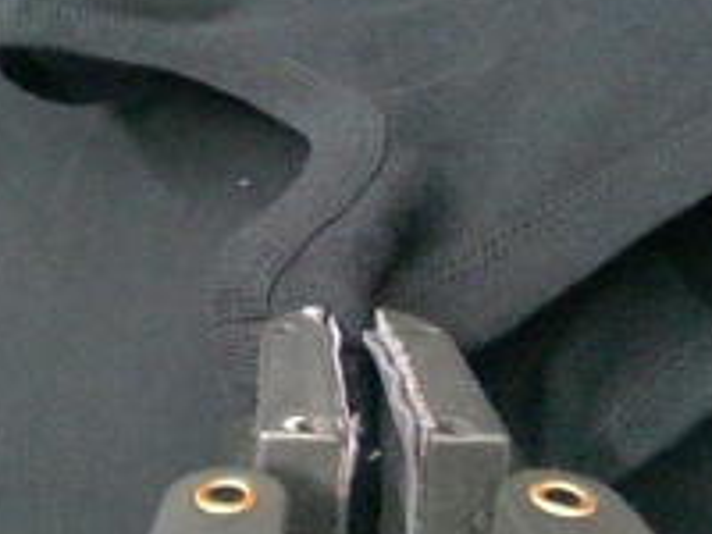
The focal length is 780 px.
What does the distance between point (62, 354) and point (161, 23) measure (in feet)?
0.309

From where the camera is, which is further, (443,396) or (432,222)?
(432,222)

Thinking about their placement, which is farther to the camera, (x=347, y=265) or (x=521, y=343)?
(x=521, y=343)

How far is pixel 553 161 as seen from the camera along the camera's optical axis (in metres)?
0.174

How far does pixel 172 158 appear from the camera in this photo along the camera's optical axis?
0.772 feet

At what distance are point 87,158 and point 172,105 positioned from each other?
0.034 metres

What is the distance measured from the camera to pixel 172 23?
0.691 ft

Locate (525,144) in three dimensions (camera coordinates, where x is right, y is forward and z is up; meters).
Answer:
(0.037, 0.178, 0.027)

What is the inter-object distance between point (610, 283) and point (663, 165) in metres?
0.027

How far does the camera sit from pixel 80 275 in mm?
219

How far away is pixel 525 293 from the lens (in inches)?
5.90

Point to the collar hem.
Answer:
(354, 154)

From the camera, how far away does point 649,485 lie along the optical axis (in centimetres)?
14.8

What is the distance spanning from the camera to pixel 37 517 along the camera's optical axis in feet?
0.577

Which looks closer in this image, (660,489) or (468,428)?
(468,428)

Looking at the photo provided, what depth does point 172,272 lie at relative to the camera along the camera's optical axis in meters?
0.211

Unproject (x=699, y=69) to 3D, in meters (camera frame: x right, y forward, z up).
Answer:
(0.076, 0.185, 0.044)

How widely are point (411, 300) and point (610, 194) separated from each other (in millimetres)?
49
